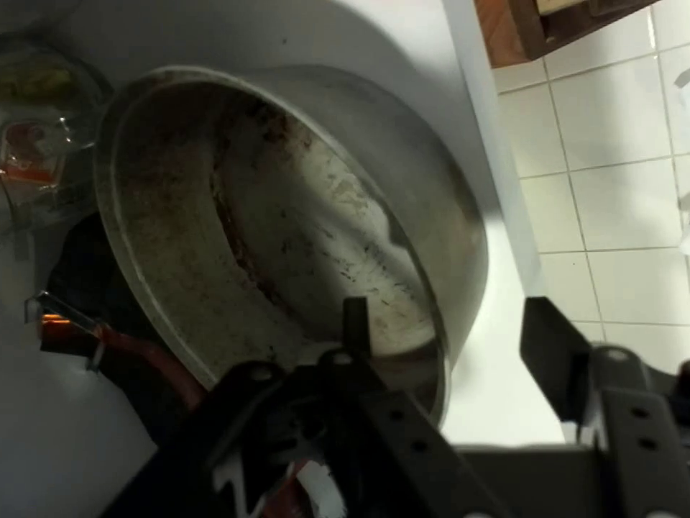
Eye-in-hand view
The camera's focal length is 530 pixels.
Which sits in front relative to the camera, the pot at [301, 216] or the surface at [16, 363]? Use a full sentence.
In the depth comparison of the pot at [301, 216] and the surface at [16, 363], the closer one is the pot at [301, 216].
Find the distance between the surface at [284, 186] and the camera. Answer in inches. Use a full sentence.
Relative to the camera, the surface at [284, 186] sits at a depth of 9.1 inches.
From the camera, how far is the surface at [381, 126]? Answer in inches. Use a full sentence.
From the viewpoint of this photo, the surface at [381, 126] is 6.1 inches away.
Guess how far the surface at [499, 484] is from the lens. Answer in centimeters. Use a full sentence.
The distance from the camera to the surface at [499, 484] is 8.7 centimeters.
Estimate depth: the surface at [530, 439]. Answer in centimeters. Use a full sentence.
From the viewpoint of this photo, the surface at [530, 439] is 22.3 centimeters away.
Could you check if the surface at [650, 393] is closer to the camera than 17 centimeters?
yes
